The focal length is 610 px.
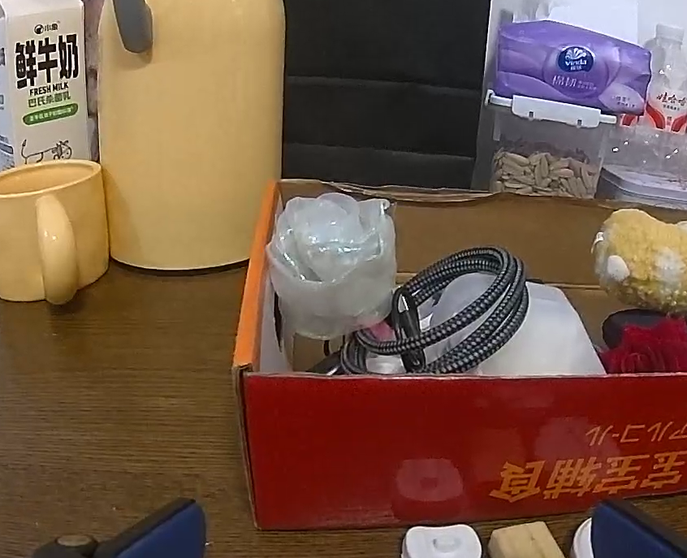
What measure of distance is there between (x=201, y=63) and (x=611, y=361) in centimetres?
30.3

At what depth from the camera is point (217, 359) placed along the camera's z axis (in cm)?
31.9

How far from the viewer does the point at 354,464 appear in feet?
0.635

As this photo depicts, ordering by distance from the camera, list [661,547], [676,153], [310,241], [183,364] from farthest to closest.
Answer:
[676,153] → [183,364] → [310,241] → [661,547]

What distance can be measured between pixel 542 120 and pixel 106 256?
0.371 m

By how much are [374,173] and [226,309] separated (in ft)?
0.735

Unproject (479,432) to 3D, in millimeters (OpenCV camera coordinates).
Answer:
(44, 50, 190)

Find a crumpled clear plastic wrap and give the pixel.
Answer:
(331,258)

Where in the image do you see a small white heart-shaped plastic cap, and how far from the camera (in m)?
[438,556], 0.187 m

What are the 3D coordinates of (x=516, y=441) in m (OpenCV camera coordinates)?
(0.058, 0.054, 0.194)

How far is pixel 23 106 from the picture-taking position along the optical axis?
44.2 centimetres

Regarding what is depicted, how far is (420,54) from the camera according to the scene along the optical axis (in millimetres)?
501

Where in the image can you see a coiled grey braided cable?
(453,319)

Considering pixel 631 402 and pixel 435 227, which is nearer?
pixel 631 402

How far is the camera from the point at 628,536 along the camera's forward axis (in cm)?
10.5

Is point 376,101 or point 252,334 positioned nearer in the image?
point 252,334

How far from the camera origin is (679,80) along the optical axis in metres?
0.577

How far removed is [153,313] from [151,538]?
0.269 metres

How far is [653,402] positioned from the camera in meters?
0.190

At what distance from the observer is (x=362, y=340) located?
0.852 ft
